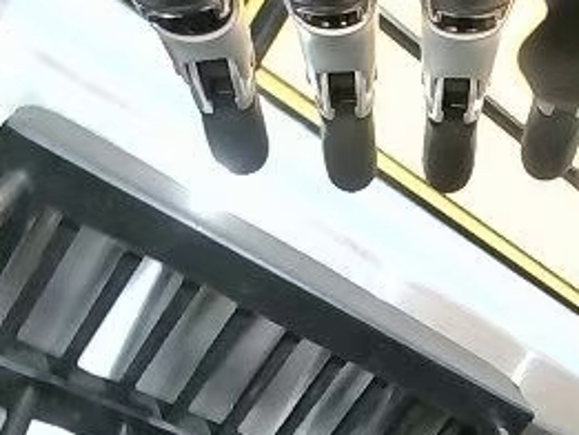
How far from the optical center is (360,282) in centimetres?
24.9

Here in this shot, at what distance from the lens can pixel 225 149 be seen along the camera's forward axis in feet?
0.548

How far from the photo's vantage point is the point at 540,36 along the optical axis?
0.062m

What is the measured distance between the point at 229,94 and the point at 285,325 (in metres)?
0.092

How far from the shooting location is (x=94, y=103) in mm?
226

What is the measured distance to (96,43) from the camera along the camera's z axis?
238mm

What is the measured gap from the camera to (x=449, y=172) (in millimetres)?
163

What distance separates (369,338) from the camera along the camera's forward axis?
229 millimetres

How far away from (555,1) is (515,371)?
0.233m

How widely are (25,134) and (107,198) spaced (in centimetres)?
2.5

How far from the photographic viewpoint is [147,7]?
11.8cm

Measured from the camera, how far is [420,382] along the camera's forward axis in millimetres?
238

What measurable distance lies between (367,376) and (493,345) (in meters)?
0.063

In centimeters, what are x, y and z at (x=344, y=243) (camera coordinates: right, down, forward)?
(2.1, 1.0, 25.8)

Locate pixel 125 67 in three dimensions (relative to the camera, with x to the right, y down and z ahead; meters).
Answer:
(-0.051, -0.046, 0.240)

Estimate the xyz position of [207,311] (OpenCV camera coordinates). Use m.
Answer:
(-0.025, 0.030, 0.221)
